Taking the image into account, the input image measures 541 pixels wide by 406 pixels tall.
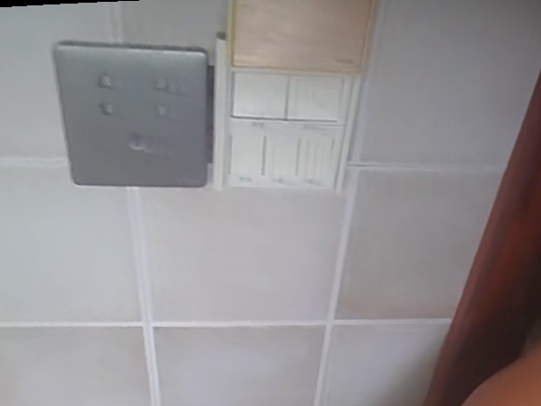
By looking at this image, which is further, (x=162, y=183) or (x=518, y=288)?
(x=518, y=288)

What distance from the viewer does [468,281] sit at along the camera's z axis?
16.41 inches

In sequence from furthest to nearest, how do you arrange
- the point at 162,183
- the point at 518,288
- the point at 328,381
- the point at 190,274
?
the point at 328,381, the point at 518,288, the point at 190,274, the point at 162,183

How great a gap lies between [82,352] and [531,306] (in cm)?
38.8

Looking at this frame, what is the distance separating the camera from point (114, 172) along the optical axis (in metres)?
0.329

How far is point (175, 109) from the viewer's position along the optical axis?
31.0cm

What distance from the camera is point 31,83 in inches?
11.74

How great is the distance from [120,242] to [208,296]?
3.30 inches

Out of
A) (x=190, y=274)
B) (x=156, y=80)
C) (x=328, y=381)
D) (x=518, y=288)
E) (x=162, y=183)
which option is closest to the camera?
(x=156, y=80)

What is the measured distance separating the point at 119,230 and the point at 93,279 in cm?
5.6

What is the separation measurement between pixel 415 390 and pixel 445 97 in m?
0.295

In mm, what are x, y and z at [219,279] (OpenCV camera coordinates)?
(-39, 59, 398)

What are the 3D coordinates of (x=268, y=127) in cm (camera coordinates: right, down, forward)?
(-0.1, -4.6, 31.6)

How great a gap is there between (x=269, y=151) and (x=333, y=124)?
0.143 ft

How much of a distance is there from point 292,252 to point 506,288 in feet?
0.610

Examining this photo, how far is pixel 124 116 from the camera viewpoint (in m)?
0.313

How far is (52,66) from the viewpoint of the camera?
0.291 m

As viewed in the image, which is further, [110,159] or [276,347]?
[276,347]

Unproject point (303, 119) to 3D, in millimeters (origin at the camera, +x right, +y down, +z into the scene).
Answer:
(20, -50, 314)

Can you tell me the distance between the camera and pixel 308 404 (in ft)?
1.633

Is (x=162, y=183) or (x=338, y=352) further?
(x=338, y=352)

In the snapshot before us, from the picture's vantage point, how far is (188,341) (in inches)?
17.29

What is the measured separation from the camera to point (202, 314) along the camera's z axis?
420mm
